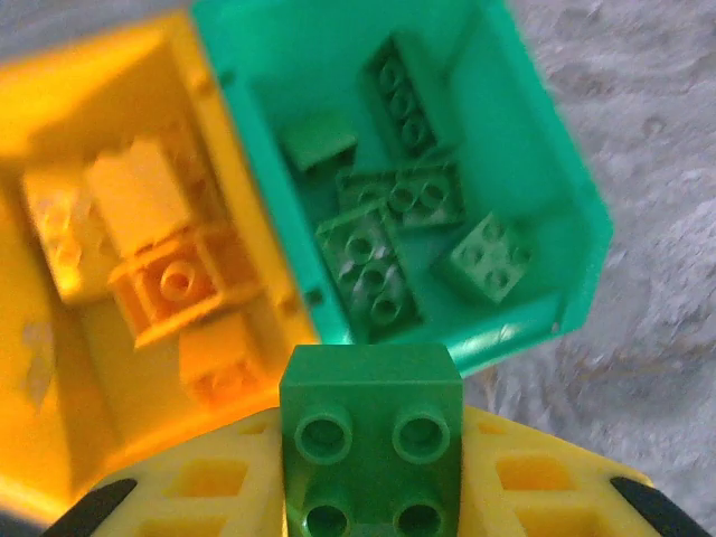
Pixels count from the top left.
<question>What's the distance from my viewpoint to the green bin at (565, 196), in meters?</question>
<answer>Around 0.182 m.</answer>
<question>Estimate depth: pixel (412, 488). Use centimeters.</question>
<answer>I'd estimate 7.7 cm.</answer>
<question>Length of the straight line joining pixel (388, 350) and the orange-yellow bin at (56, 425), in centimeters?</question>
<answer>15.4 cm or so.</answer>
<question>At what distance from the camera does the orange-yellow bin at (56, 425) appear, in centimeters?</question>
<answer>Maybe 16.9 cm.</answer>
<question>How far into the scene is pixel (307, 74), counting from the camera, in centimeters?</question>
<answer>I'd say 20.7 cm.</answer>
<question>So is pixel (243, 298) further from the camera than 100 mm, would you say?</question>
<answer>Yes.</answer>
